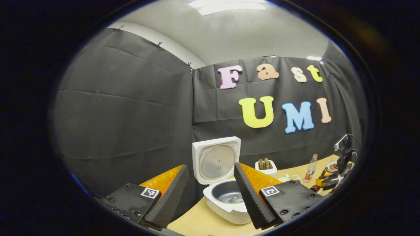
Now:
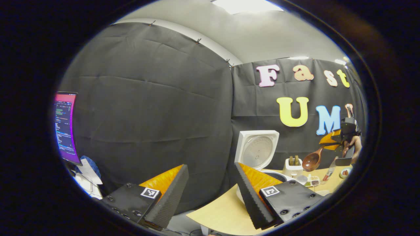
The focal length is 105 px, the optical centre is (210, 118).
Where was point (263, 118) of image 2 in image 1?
[225, 122]
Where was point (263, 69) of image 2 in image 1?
[225, 71]
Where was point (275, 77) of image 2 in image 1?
[237, 78]
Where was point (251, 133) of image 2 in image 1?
[206, 144]
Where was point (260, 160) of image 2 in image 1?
[223, 169]
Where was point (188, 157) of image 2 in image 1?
[151, 170]
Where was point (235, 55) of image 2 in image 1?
[200, 58]
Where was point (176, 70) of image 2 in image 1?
[130, 77]
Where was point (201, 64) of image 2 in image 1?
[158, 69]
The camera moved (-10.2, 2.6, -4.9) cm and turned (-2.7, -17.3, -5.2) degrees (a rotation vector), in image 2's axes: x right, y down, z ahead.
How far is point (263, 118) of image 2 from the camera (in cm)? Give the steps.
Match in image 1: (225, 122)
Lens distortion: too large to triangulate
Depth by eye ≈ 102.3 cm
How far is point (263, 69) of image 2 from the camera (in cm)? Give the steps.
Match in image 1: (225, 71)
Lens distortion: too large to triangulate
Depth by eye ≈ 110.0 cm
